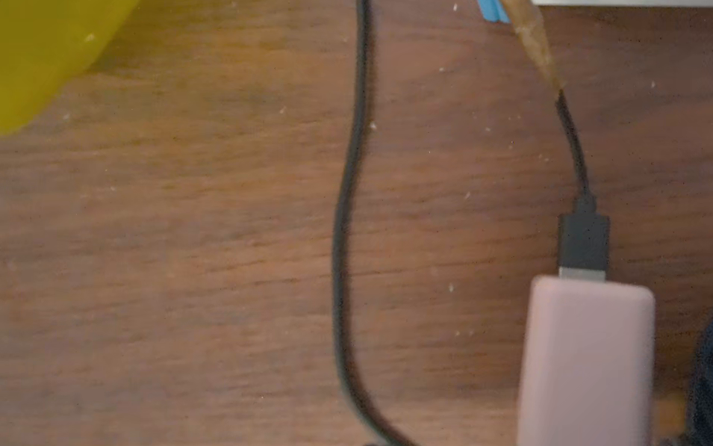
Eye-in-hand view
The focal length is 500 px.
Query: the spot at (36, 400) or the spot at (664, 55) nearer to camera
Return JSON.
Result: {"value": "spot at (664, 55)"}
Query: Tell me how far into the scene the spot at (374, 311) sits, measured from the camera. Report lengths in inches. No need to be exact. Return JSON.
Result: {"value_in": 6}
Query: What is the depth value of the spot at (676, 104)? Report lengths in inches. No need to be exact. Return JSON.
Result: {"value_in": 5}
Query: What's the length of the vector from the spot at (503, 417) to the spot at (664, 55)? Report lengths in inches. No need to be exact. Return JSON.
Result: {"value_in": 4}
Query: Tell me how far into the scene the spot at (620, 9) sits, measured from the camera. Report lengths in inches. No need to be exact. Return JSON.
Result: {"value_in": 5}
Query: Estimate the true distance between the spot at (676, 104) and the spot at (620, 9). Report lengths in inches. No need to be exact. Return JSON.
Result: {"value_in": 1}
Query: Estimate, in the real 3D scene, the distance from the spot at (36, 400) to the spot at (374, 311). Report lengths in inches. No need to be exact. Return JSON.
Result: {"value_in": 4}
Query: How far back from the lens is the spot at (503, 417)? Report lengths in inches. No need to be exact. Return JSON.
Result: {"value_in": 5}
